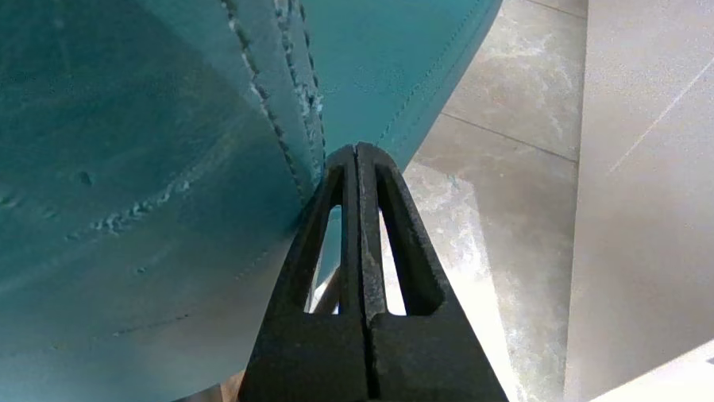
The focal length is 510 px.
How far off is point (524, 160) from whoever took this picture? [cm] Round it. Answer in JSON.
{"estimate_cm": 107}
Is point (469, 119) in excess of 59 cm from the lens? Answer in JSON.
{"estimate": true}
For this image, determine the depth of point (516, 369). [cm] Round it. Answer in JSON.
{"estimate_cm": 79}
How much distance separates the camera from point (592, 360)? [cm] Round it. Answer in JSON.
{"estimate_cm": 81}
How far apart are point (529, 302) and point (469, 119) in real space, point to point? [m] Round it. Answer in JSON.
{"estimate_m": 0.42}
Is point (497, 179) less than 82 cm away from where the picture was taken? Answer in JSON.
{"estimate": false}
